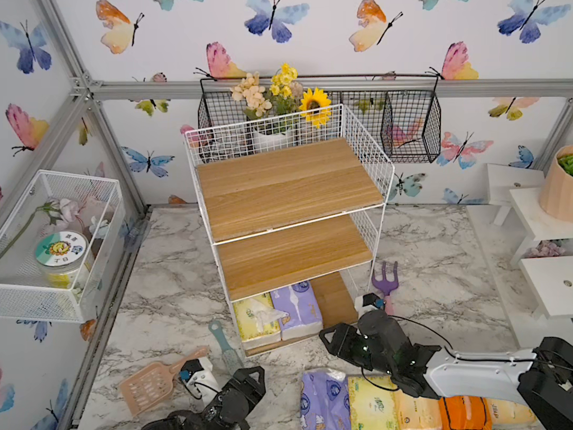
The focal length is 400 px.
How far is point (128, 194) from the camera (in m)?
1.190
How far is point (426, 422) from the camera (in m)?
0.800
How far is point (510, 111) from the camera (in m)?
1.024
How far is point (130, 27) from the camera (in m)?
0.861
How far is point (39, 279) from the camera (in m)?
0.670
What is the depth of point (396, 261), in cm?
109.7
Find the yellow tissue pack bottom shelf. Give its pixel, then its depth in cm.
(258, 317), 90.9 cm
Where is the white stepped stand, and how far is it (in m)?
(536, 301), 0.854 m
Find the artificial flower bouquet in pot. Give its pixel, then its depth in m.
(274, 104), 0.869 m
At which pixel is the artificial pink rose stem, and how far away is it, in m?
(89, 215), 0.800 m
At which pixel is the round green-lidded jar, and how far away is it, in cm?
(60, 254), 65.9 cm
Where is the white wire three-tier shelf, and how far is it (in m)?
(296, 199), 0.672 m
